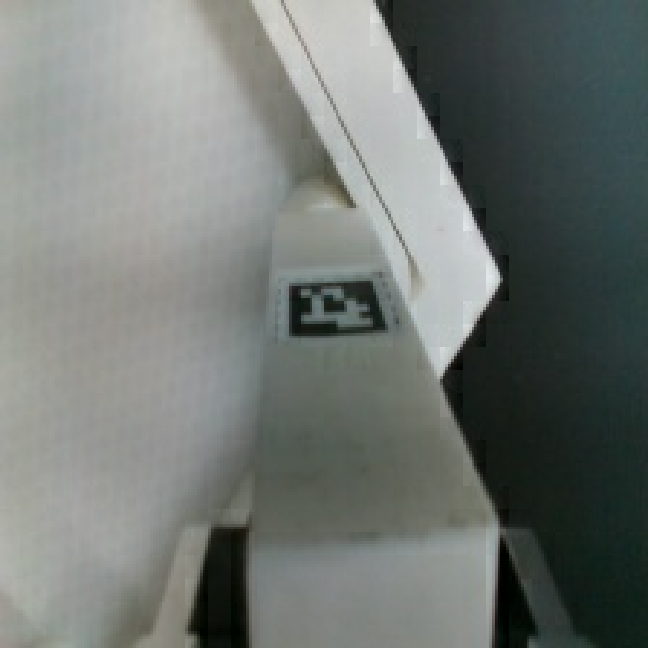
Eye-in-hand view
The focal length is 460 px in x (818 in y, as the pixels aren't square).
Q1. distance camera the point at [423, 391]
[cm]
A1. 8.3 centimetres

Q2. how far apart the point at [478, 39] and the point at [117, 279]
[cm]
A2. 14.9 centimetres

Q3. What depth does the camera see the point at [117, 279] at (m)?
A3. 0.177 metres

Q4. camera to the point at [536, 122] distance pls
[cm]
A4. 18.5 centimetres

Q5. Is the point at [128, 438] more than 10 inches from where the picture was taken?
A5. no

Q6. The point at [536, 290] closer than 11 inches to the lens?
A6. yes

